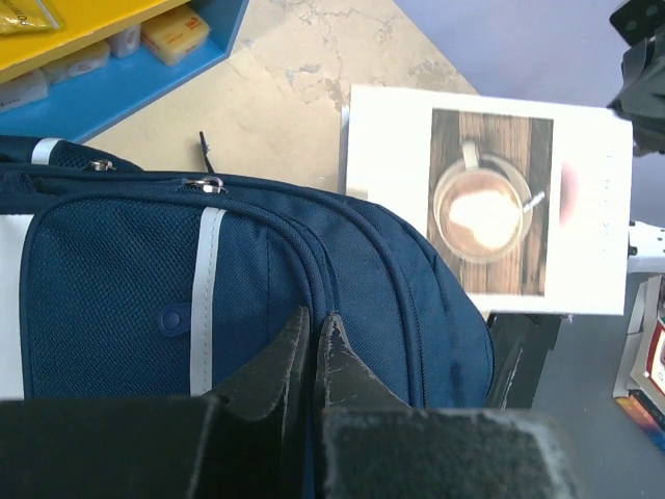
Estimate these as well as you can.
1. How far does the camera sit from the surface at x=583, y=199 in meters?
Close to 0.300 m.
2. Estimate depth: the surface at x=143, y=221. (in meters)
The surface at x=143, y=221 sits about 0.160 m away.
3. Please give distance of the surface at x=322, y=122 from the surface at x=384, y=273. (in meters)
Close to 0.444 m.
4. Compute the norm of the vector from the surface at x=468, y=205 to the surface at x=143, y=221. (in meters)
roughly 0.217 m
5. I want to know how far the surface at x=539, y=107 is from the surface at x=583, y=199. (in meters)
They're about 0.076 m apart.
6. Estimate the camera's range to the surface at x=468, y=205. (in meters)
Looks like 0.293 m.
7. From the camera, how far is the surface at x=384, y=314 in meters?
Looks like 0.167 m.
